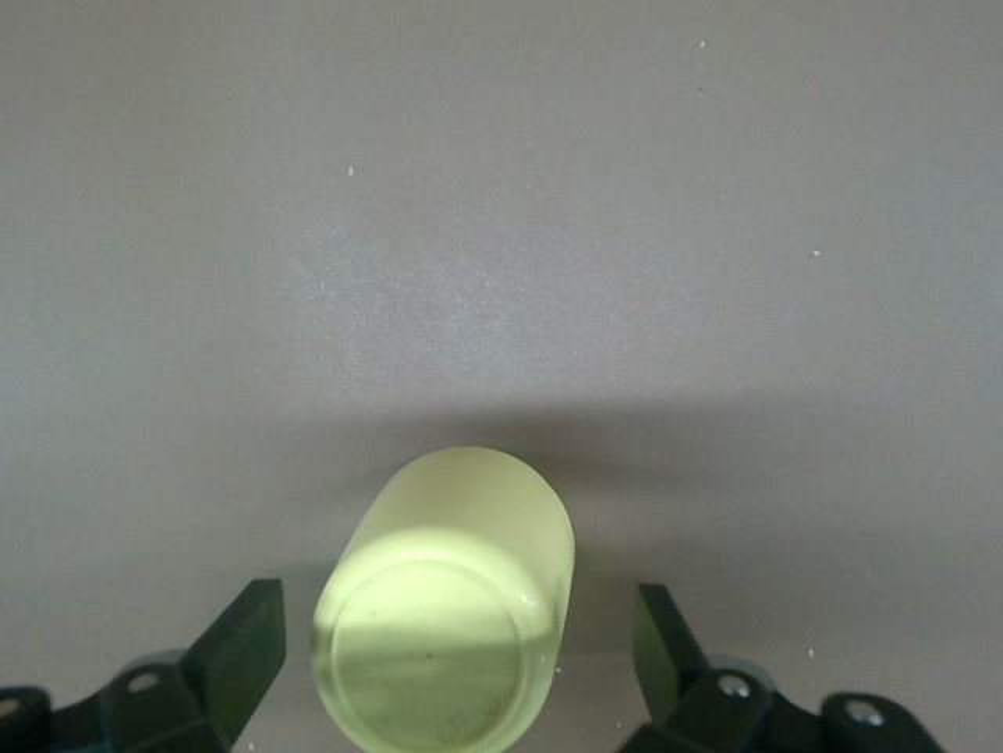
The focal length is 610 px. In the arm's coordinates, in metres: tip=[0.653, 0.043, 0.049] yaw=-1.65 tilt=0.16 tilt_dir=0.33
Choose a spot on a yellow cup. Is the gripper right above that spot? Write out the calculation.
Yellow cup: at (441, 612)
Going straight down, the gripper lands at: (465, 599)
Offset right in the picture ≈ -0.002 m
Offset up in the picture ≈ 0.008 m, ignoring height (the point only appears below the landing spot because of the viewpoint)
Picture right, in the arm's axes = (cos(yaw), sin(yaw)) = (cos(-1.65), sin(-1.65)) = (-0.079, -0.997)
Picture up, in the arm's axes = (-sin(yaw), cos(yaw)) = (0.997, -0.079)
Move = offset right · picture right + offset up · picture up = -0.002 · (-0.079, -0.997) + 0.008 · (0.997, -0.079) = (0.008, 0.001) m
Target = tip + move = (0.653, 0.043) + (0.008, 0.001) = (0.661, 0.044) m
Distance to move = √(0.008² + 0.001²) = 0.008 m
Lined up (within 0.02 m)? 0.008 < 0.02, so yes
